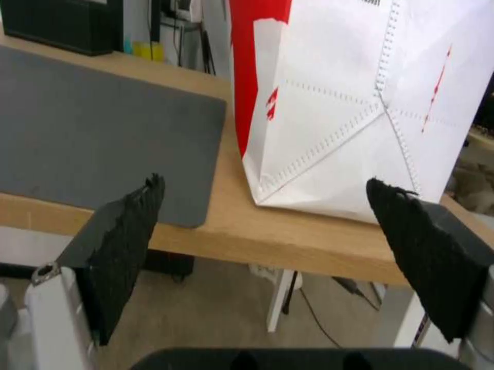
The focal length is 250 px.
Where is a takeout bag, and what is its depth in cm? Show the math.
Position in the image: (334, 97)
Edge pixels: (234, 112), (477, 112)
Span in the image = 477 - 234 = 243 px
Physical span ≈ 23.2 cm
Distance = focal length · physical span / span in the image = 250 · 23.2 / 243 = 23.9 cm
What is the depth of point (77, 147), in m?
0.277
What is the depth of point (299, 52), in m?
0.212
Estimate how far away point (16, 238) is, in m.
1.006
